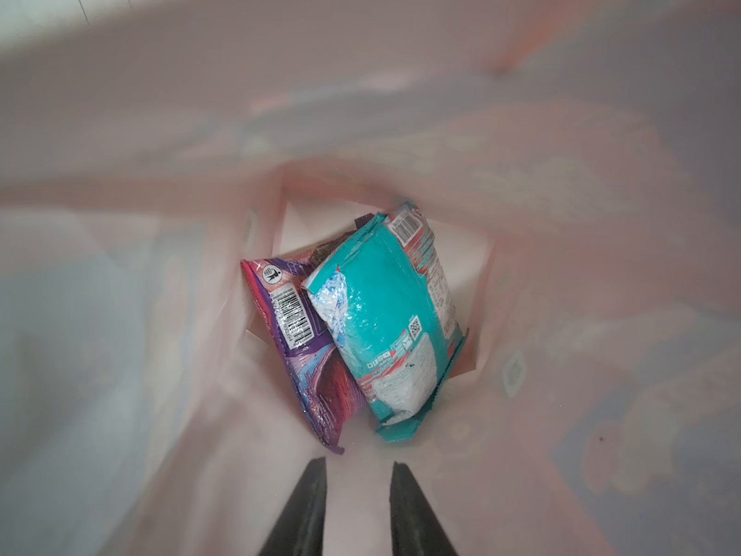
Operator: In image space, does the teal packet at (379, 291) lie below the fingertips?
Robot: Nope
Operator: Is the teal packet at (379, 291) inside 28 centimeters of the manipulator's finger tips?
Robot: Yep
